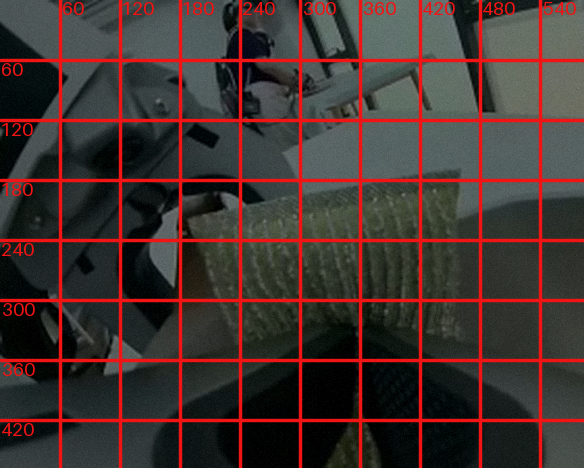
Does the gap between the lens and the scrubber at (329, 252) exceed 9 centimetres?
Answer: Yes.
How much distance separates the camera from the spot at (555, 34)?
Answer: 94.7 centimetres.
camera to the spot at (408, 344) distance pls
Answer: 9.0 centimetres.
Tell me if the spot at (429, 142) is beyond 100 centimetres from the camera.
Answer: No.
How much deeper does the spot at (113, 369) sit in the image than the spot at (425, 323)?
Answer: 20.4 centimetres.
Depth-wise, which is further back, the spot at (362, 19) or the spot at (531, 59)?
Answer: The spot at (362, 19).
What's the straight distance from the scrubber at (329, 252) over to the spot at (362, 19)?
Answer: 316.0 centimetres.
